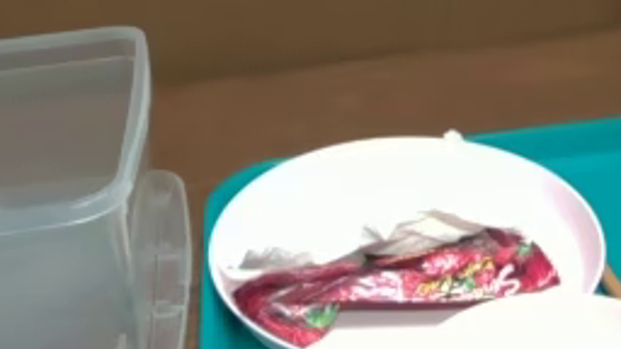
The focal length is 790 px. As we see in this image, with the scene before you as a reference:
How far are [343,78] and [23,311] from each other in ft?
1.177

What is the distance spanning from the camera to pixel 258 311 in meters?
0.341

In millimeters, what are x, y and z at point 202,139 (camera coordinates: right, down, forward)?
(-74, -24, 537)

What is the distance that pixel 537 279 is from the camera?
1.141 ft

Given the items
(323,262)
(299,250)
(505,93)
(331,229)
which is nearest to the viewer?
(323,262)

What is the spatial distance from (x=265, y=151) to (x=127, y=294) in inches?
8.71

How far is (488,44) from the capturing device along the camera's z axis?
2.086 ft

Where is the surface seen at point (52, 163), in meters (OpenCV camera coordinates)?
(-0.153, -0.007, 0.465)

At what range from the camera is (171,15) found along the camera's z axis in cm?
60.3

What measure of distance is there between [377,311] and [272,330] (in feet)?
0.150

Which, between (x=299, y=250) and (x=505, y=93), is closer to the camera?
(x=299, y=250)

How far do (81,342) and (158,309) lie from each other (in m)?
0.071

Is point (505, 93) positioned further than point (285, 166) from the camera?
Yes

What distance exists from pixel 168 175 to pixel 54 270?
184 mm

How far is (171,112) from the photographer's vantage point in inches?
22.65

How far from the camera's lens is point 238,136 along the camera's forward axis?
53.6 cm

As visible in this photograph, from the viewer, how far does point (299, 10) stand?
24.02 inches

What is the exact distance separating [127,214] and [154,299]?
11.3 cm

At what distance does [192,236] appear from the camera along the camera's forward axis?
434mm

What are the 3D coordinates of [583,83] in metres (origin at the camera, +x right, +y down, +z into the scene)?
(0.195, -0.065, 0.564)

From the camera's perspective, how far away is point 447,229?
1.192 feet

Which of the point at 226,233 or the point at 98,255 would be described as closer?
the point at 98,255

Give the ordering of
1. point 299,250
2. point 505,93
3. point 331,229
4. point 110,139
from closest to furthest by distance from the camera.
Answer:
point 299,250 < point 331,229 < point 110,139 < point 505,93
